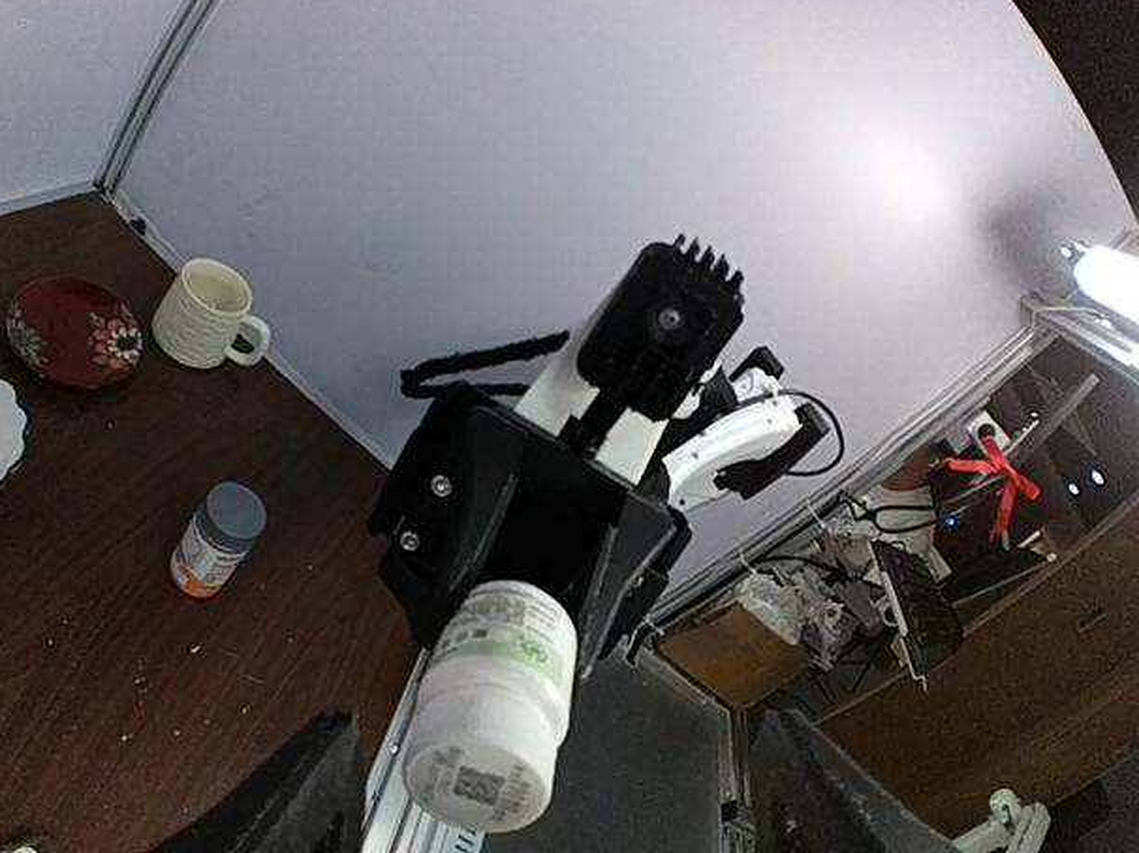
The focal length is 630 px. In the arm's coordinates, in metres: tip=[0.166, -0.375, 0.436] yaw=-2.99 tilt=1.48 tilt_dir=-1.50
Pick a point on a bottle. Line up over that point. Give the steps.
Bottle: pixel (226, 525)
Going straight down, the gripper lands at: (545, 757)
Gap right in the image ~ -0.062 m
Gap up in the image ~ 0.271 m
Image right, in the arm's axes = (cos(yaw), sin(yaw)) = (cos(-2.99), sin(-2.99)) = (-0.989, -0.151)
Image up, in the arm's axes = (-sin(yaw), cos(yaw)) = (0.151, -0.989)
Move = gap right * image right + gap up * image up = -0.062 * (-0.989, -0.151) + 0.271 * (0.151, -0.989) = (0.102, -0.259) m
Target = tip + move = (0.166, -0.375) + (0.102, -0.259) = (0.268, -0.634) m
Distance to move = sqrt(0.102**2 + (-0.259)**2) = 0.278 m
Lined up already (within 0.02 m)? 0.278 >= 0.02, so no
